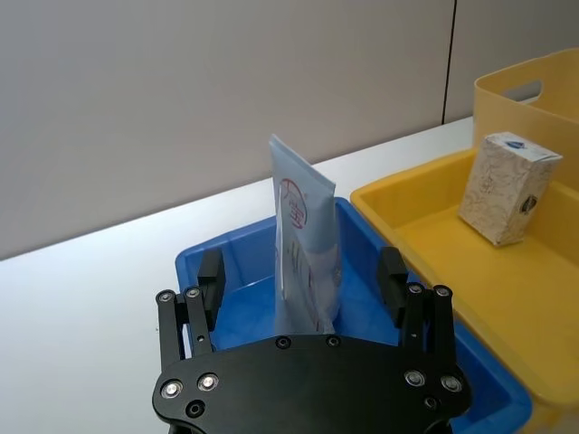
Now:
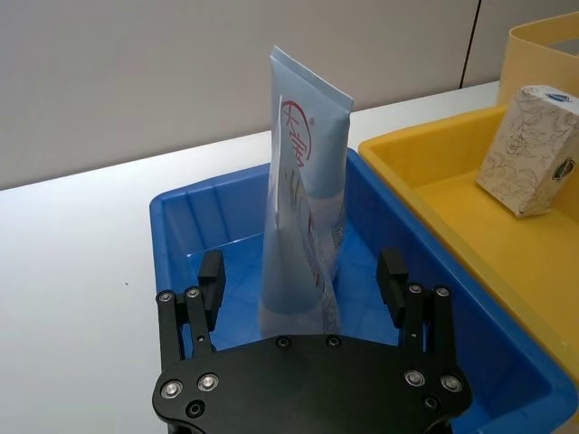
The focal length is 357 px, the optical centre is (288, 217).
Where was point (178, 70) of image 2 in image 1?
[189, 135]
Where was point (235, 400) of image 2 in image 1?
on the gripper
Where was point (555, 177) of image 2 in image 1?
[522, 211]
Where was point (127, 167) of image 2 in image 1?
[147, 222]
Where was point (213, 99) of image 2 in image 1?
[220, 155]
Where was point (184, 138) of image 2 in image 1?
[196, 191]
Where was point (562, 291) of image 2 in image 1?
[536, 312]
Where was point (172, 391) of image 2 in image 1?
on the gripper
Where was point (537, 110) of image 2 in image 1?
[500, 156]
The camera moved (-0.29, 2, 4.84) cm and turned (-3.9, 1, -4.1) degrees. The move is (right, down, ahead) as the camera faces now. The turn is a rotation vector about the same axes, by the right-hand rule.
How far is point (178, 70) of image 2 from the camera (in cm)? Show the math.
Match in image 1: (189, 135)
Lens distortion: small
With the camera's turn undone = (189, 135) rotated by (3.9, -1, 4.1) degrees = (187, 101)
Parallax in y = 101 - 70 = 31 px
Pixels from centre = 101 - 217 = -116 px
Depth = (focal length * move down - pixels from centre * move ahead) / parallax = (357 * 2 - (-116) * 4.84) / 31 = (714 - (-561.44)) / 31 = 1275.44 / 31 = 41.1 cm
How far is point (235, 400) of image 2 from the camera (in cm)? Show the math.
Match in image 1: it moves with the camera, so can't triangulate
Depth: about 9.9 cm
